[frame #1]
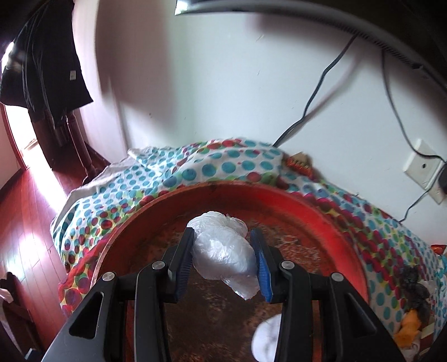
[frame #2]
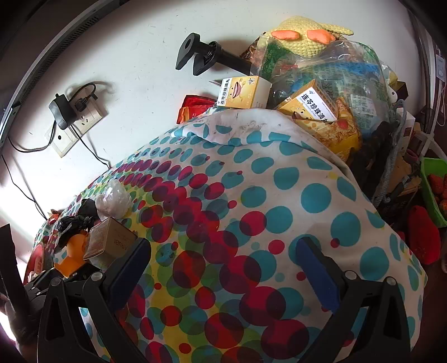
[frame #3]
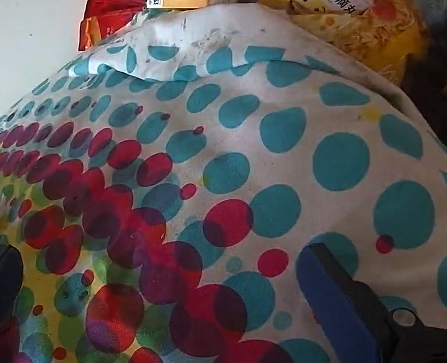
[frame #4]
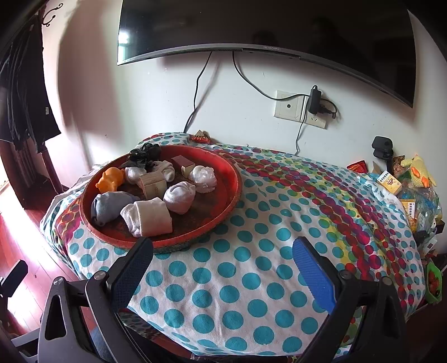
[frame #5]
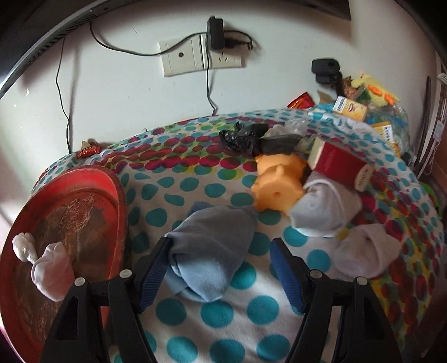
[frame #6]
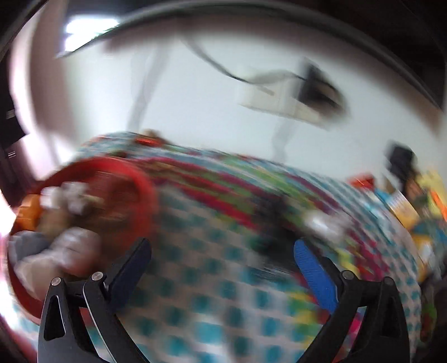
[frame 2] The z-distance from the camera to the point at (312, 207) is five inches.
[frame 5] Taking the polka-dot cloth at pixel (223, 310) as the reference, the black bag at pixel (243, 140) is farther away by three inches.
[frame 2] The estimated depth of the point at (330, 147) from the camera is six inches.
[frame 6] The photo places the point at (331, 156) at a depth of thirteen inches.
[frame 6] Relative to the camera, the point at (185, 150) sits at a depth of fifteen inches.
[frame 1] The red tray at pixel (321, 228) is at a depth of nine inches.
